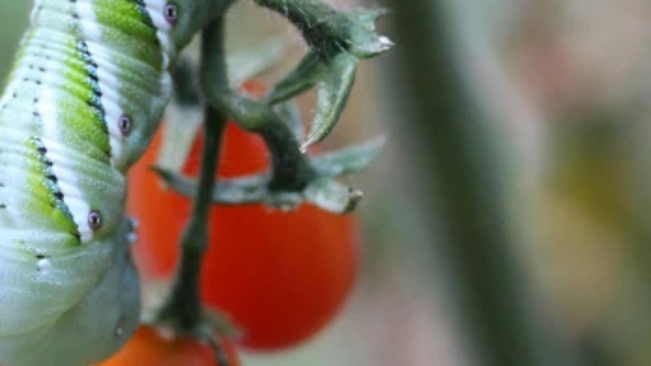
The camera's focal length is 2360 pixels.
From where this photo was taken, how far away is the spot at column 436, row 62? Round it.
20 cm
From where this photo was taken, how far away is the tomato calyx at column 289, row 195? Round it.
16 cm
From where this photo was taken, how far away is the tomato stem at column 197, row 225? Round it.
17 cm
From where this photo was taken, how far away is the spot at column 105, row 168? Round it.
17 cm
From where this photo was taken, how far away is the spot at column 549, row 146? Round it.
26 cm
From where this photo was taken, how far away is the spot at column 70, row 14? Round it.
18 cm
